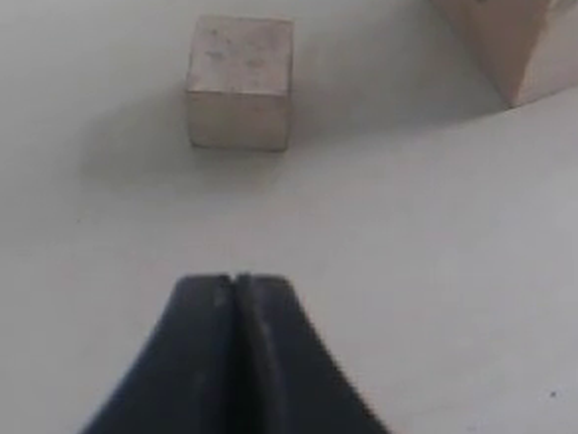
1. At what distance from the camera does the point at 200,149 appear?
About 400 mm.
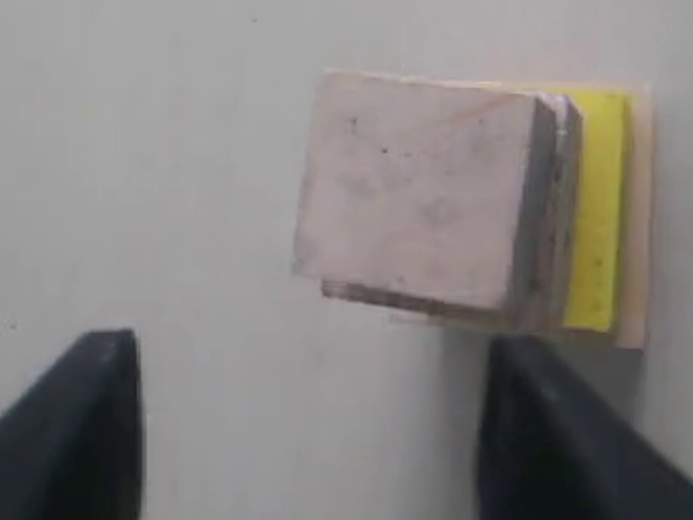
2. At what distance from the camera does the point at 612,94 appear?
About 252 mm.
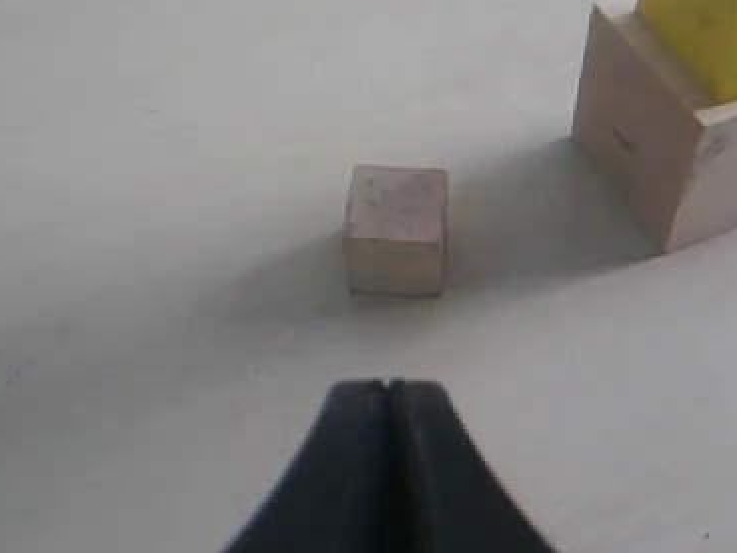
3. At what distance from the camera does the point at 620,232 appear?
About 428 mm.
